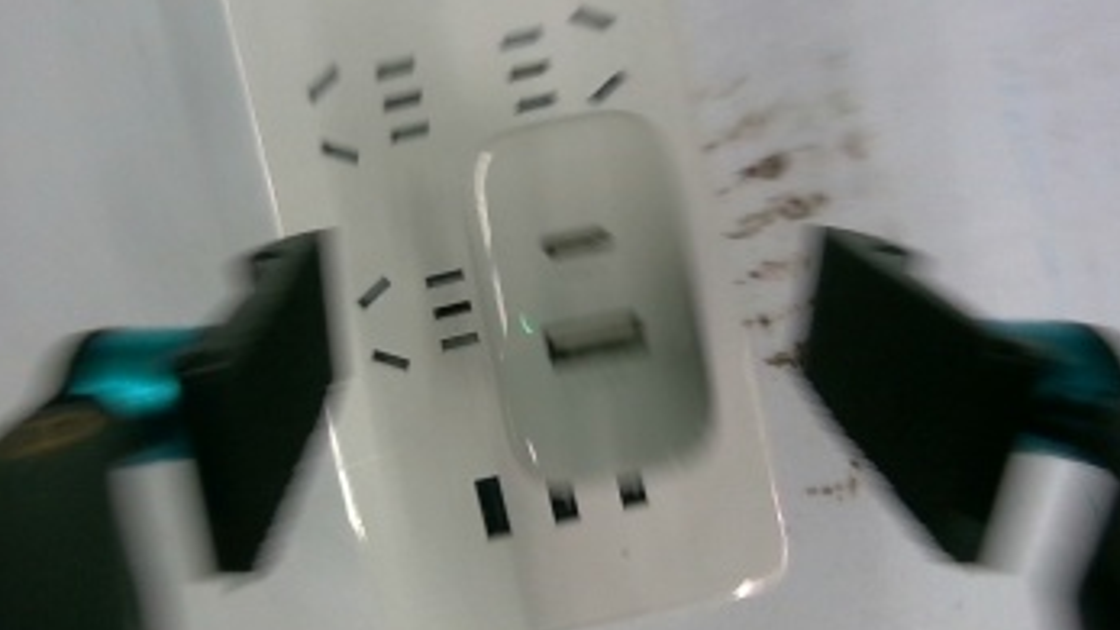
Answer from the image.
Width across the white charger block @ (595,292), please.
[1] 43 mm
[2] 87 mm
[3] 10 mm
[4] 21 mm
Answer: 1
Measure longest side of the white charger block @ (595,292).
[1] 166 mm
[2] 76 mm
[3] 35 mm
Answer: 2
